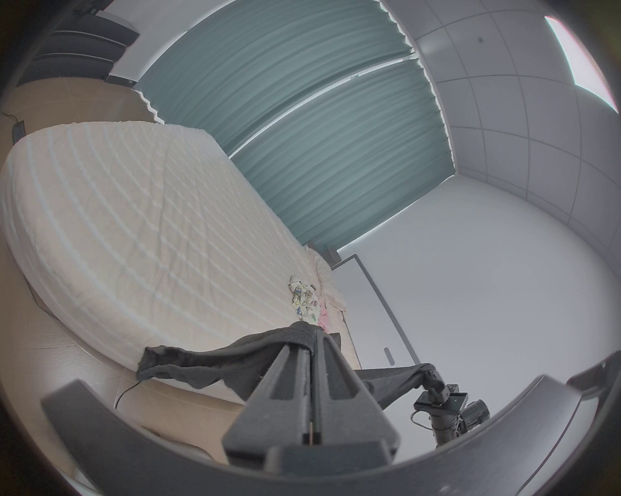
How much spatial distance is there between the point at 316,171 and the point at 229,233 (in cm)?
138.9

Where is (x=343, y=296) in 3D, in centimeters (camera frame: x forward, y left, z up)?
(175.3, -35.8, -52.1)

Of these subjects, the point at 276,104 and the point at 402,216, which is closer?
the point at 276,104

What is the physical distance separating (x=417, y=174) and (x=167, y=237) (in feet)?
8.556

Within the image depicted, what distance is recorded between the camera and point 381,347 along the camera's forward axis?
1.161 metres

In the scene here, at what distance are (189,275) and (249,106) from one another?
1.752 meters

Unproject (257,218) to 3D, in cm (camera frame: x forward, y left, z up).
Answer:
(114.2, 37.1, 20.9)

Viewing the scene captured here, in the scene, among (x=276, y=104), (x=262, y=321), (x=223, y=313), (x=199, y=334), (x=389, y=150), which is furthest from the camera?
(x=389, y=150)

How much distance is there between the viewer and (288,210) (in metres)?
1.991

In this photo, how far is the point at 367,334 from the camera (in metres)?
1.316

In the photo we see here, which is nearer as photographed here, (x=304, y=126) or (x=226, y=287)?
(x=226, y=287)

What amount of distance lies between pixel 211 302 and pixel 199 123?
6.200 ft

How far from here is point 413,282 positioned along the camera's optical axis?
4.620 ft

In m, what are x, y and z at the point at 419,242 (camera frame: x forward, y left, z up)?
(1.663, -1.213, 0.060)

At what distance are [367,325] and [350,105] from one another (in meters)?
2.216

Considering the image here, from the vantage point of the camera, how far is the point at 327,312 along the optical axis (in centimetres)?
133.1

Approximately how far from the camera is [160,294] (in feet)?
1.010

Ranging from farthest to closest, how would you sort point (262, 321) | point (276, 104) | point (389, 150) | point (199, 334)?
1. point (389, 150)
2. point (276, 104)
3. point (262, 321)
4. point (199, 334)

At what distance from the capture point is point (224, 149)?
149.4 centimetres

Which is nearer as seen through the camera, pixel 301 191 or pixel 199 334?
pixel 199 334

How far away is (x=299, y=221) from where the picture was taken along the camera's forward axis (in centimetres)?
209.5

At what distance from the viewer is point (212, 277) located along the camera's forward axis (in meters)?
0.502

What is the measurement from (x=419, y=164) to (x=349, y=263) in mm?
1660
